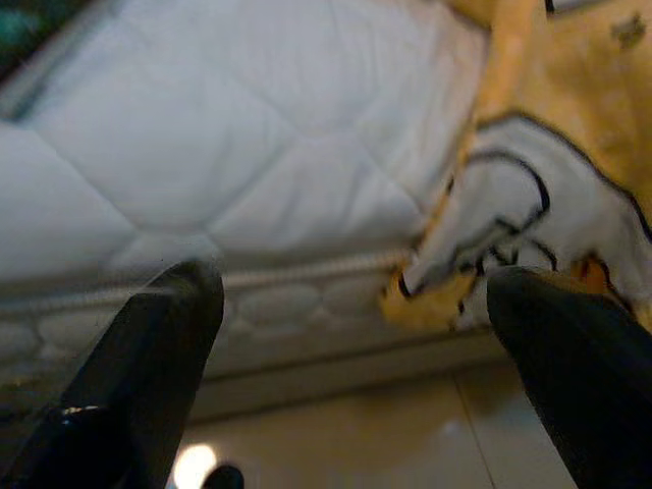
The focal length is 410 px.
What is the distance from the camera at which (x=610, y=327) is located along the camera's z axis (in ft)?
0.217

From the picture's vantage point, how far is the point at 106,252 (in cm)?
23.7

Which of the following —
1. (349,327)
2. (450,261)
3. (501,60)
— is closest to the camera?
(501,60)

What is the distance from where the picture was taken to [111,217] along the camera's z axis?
0.231 m

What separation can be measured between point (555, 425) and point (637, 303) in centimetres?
38.0

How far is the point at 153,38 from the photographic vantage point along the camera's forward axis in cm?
25.7

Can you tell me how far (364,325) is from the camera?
0.371 meters

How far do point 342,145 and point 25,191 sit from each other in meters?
0.180

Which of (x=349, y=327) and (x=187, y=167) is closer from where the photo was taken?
(x=187, y=167)

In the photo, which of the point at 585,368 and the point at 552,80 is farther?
the point at 552,80

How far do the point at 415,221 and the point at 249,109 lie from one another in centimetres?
13.5

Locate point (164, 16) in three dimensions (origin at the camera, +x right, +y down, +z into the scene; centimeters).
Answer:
(-10.4, -14.6, 26.6)

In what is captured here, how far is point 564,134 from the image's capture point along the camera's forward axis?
0.933 feet

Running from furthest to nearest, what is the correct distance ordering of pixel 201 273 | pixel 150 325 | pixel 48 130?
pixel 48 130 → pixel 201 273 → pixel 150 325

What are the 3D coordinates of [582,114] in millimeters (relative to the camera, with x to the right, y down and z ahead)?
(177, -88, 284)

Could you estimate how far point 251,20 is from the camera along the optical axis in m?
0.275

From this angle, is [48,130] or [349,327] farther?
[349,327]

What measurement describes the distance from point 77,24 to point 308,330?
27.3cm

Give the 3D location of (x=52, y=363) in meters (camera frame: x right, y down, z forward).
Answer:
(-0.204, 0.090, 0.309)

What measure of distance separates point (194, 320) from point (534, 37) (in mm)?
286

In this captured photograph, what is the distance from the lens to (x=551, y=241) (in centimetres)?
32.8

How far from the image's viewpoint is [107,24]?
25.5 centimetres

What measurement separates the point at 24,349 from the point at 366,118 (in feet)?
0.921
